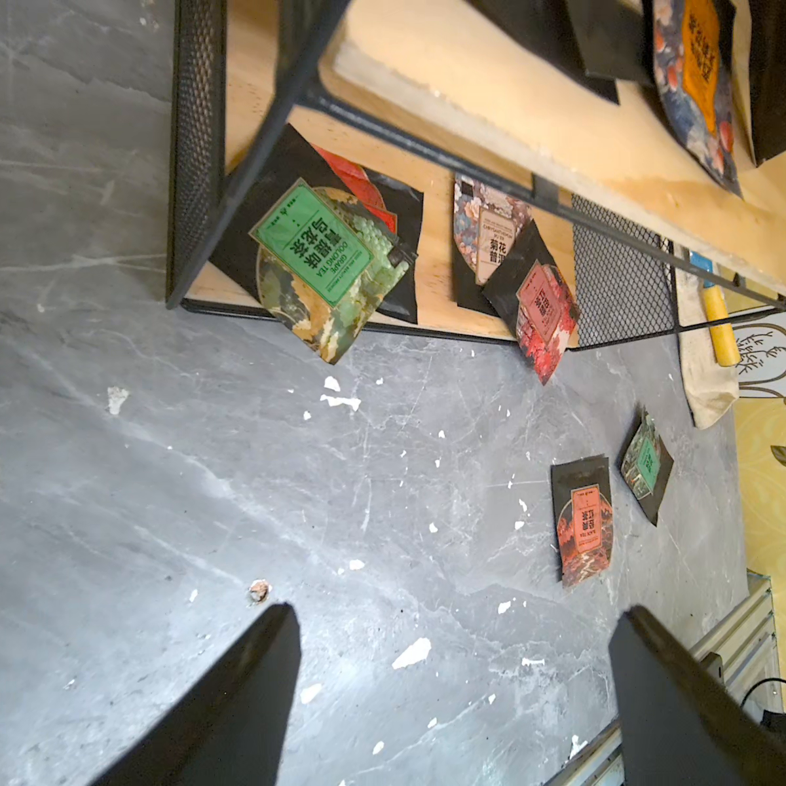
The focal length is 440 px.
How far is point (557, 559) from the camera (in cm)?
35.4
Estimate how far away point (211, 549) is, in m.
0.20
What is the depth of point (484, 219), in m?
0.30
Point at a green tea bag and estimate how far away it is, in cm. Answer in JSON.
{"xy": [323, 247], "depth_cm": 21.7}
